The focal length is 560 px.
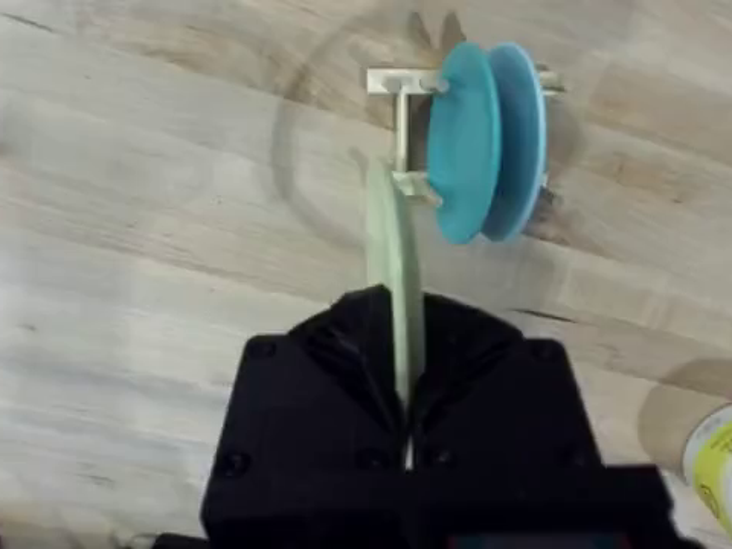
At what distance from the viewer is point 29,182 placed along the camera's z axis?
1.281 feet

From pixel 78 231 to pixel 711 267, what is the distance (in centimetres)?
47.5

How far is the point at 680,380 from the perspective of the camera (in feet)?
1.513

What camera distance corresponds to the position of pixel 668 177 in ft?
1.314

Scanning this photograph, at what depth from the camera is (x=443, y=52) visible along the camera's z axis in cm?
36.7

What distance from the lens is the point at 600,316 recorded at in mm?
438

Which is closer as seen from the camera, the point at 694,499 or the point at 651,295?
the point at 651,295

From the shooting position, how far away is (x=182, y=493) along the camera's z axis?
483 mm

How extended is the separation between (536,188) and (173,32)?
0.250 m

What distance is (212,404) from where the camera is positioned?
0.454 meters

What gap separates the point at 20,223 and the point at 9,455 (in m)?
0.196

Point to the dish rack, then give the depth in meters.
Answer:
(409,109), 0.375 meters

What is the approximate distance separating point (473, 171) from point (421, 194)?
0.255 ft

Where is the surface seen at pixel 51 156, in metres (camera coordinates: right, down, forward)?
(-0.210, -0.079, 0.385)

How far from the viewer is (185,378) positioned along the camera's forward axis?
445 mm

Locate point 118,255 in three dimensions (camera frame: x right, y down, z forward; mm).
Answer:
(-176, -14, 410)

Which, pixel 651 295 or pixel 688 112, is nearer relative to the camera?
pixel 688 112

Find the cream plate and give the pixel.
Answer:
(397, 282)
